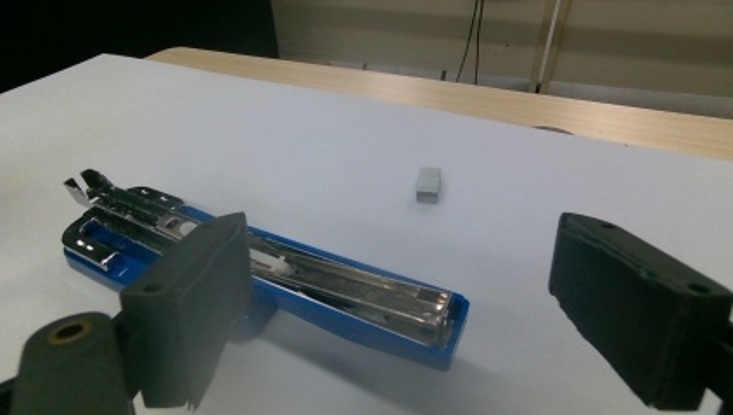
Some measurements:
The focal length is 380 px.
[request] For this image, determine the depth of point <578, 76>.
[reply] About 47.7 inches.
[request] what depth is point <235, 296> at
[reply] It's about 3.4 inches away.
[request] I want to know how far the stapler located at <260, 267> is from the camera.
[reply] 6.0 inches, roughly.
